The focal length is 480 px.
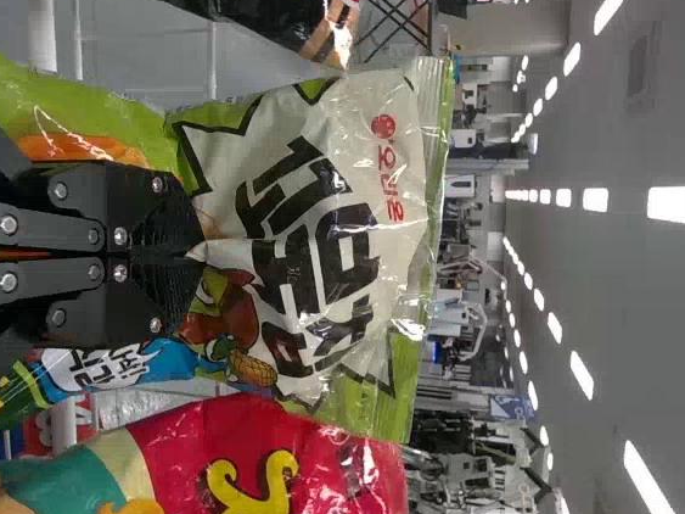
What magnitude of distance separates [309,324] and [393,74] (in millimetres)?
105

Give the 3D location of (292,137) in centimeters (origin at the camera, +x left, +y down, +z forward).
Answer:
(2.0, -4.7, 19.0)

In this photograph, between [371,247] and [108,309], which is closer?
[108,309]

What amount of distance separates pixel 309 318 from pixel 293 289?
0.014 metres

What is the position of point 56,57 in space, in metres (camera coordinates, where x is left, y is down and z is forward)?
(0.148, -0.104, 0.253)

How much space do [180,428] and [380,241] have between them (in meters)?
0.132

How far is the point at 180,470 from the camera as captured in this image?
0.721 ft

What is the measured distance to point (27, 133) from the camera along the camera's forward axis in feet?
0.536

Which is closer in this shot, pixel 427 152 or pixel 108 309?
pixel 108 309

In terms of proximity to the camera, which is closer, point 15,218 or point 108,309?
point 15,218

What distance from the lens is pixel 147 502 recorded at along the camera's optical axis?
0.210m

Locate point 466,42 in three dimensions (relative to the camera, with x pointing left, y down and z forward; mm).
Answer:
(-1531, -2659, 5796)

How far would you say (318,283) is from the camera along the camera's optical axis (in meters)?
0.178

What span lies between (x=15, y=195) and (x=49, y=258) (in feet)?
0.051

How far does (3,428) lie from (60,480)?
1.48 inches

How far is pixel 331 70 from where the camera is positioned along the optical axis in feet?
0.645

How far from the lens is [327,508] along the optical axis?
0.219 meters

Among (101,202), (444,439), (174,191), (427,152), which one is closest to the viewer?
(101,202)

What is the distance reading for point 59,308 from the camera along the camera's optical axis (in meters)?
0.116

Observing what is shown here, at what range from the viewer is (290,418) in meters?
0.229

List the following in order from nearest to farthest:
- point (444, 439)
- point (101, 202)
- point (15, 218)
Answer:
point (15, 218), point (101, 202), point (444, 439)

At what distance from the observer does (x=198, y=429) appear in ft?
0.754
